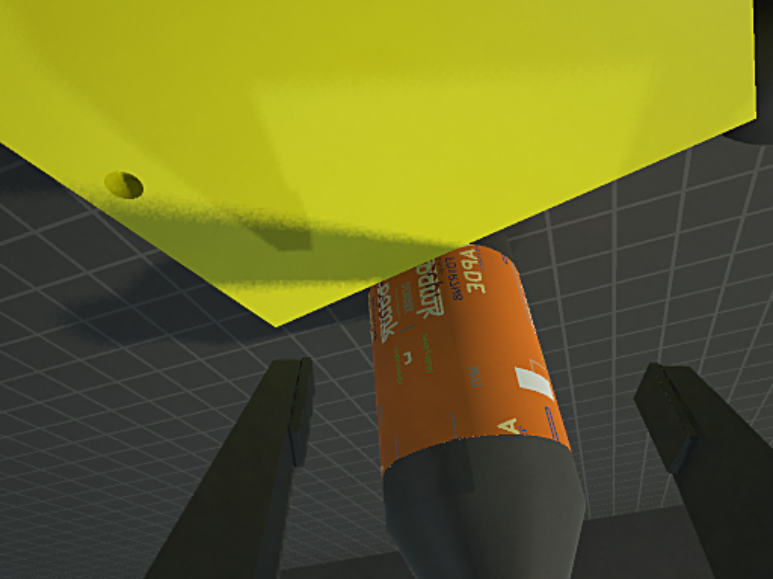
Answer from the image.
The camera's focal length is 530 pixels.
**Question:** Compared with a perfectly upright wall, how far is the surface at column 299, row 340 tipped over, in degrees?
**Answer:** 90

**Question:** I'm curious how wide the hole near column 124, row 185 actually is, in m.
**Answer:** 0.007

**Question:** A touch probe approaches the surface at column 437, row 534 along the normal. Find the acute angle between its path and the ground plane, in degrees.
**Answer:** 29

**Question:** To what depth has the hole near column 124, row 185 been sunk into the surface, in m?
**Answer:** 0.006

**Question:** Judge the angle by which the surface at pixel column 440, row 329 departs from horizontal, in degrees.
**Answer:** 90

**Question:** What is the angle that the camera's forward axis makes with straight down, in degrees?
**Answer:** 53

